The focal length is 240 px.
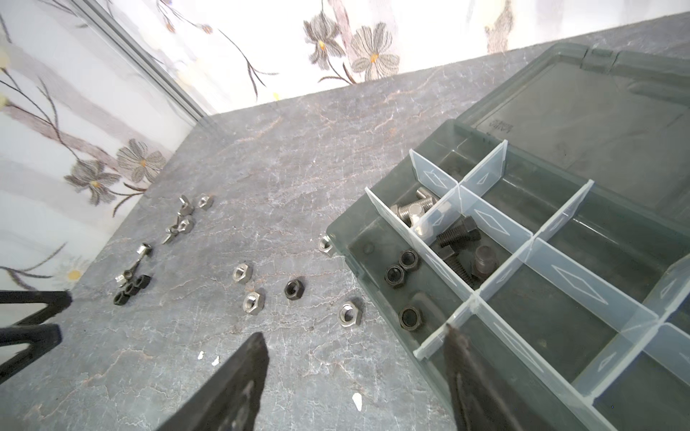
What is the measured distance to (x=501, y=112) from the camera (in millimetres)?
315

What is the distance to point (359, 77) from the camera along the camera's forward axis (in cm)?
52.6

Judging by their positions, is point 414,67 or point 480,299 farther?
point 414,67

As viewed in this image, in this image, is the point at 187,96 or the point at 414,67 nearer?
the point at 414,67

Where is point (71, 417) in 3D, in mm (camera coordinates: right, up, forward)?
(-398, -277, 344)

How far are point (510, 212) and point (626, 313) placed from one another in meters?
0.11

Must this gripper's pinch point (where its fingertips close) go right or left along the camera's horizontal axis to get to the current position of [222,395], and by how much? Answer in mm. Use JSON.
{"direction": "left", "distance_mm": 33}

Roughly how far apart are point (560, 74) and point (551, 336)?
311 millimetres

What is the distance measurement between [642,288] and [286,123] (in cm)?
55.2

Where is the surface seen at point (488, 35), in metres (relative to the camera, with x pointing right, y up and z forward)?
(0.221, 0.266, 0.402)

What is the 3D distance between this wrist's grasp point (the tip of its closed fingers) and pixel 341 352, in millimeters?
180

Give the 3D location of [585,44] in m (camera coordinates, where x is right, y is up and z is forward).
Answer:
(0.317, 0.210, 0.334)

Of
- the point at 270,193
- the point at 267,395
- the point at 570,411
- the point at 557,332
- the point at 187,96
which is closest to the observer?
the point at 570,411

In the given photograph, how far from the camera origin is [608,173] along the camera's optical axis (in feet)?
0.78

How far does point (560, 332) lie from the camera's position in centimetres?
19.2

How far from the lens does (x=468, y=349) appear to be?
0.275 feet

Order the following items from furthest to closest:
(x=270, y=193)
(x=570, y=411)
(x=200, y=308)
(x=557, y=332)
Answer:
1. (x=270, y=193)
2. (x=200, y=308)
3. (x=557, y=332)
4. (x=570, y=411)

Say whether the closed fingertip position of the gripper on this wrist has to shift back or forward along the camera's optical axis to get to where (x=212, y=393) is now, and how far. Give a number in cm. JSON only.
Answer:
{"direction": "back", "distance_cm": 3.2}

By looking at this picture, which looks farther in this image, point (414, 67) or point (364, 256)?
point (414, 67)

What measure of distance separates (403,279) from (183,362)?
0.31 meters

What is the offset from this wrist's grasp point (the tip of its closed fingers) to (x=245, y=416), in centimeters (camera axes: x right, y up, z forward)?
(-3.2, -1.0, -2.0)

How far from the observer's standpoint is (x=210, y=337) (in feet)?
1.06

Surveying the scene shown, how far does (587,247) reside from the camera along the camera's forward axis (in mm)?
212

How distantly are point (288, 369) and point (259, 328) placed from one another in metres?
0.07

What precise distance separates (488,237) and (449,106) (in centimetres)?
21.0

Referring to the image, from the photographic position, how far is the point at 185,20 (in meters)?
0.54

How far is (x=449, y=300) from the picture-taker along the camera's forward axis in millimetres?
234
